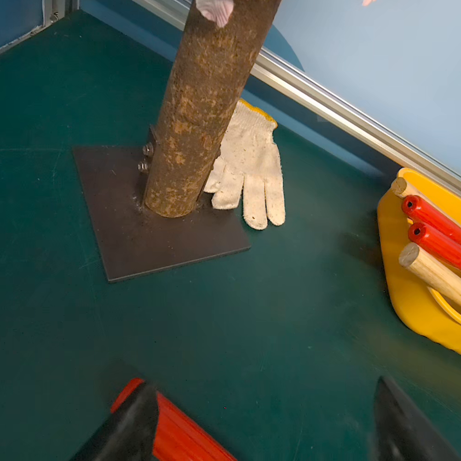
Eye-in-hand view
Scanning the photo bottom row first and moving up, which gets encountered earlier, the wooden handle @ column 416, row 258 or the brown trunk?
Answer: the wooden handle
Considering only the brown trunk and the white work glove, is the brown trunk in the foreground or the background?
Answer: the foreground
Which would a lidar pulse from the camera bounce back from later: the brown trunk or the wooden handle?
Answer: the wooden handle
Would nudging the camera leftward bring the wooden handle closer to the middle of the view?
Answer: no
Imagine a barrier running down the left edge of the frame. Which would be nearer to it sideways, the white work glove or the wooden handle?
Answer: the white work glove
